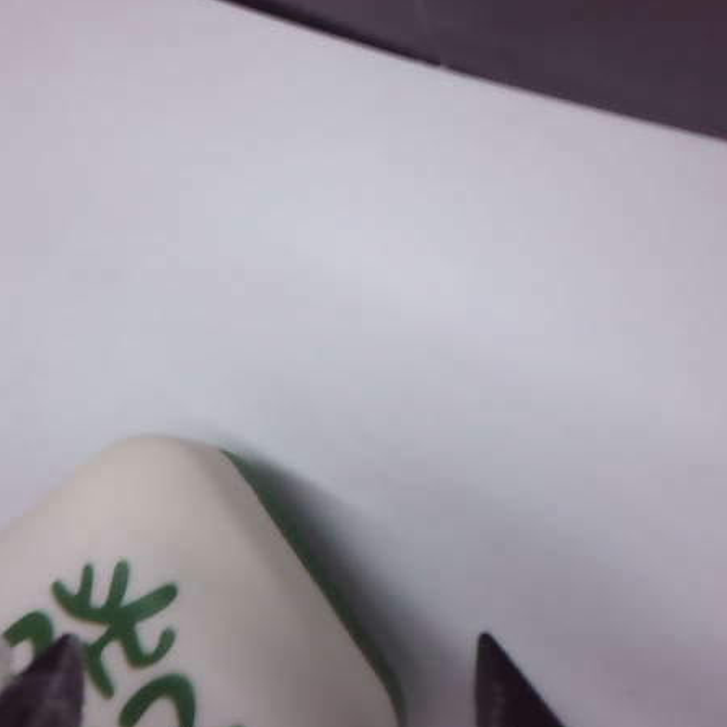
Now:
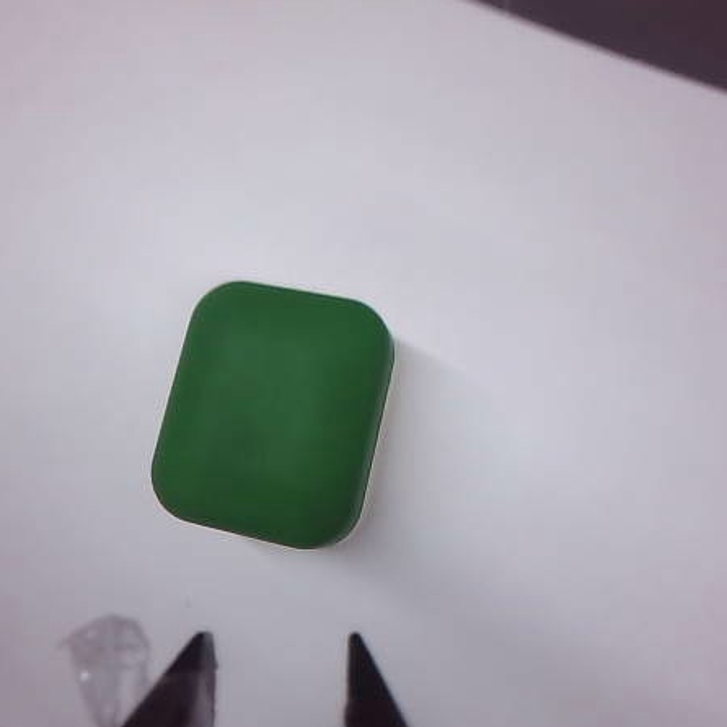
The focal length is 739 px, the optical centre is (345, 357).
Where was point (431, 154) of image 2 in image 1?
[147, 206]
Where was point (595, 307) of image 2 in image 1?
[354, 425]
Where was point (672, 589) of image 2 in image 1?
out of view
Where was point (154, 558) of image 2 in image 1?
out of view
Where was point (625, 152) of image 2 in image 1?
[399, 194]
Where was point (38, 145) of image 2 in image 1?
out of view
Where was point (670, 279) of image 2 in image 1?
[458, 382]
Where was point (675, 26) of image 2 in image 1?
[479, 8]
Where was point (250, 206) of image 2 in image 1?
out of view
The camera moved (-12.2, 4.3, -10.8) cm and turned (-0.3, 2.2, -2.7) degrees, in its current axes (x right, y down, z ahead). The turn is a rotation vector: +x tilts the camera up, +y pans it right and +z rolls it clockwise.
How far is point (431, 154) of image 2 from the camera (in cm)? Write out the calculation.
Same point in image 1: (147, 206)
Lens distortion: small
Without the rotation = (147, 206) rotated by (0.3, -2.2, 2.7) degrees = (124, 190)
Shift in x = 124 - 431 = -307 px
Pixels from centre = 124 - 345 = -221 px
Depth = (focal length * move right - pixels from centre * move ahead) / shift = (739 * (-12.2) - (-221) * (-10.8)) / (-307) = (-9015.8 - 2386.8) / (-307) = -11402.6 / (-307) = 37.1 cm
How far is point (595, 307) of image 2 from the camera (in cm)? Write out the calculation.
Same point in image 1: (354, 425)
Lens distortion: small
Without the rotation = (354, 425) rotated by (0.3, -2.2, 2.7) degrees = (323, 421)
Shift in x = 323 - 595 = -272 px
Pixels from centre = 323 - 345 = -22 px
Depth = (focal length * move right - pixels from centre * move ahead) / shift = (739 * (-12.2) - (-22) * (-10.8)) / (-272) = (-9015.8 - 237.6) / (-272) = -9253.4 / (-272) = 34.0 cm
